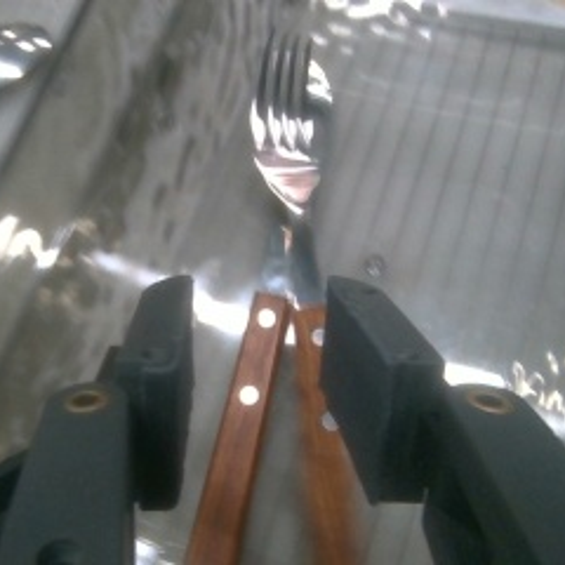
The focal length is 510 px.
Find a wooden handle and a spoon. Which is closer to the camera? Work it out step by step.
Wooden handle: pixel (220, 526), depth ≈ 15.8 cm
Spoon: pixel (3, 55), depth ≈ 25.4 cm
Depths: 15.8 < 25.4
Answer: wooden handle
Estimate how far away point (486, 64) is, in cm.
21.1
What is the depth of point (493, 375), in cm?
17.3
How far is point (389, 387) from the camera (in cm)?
7.3
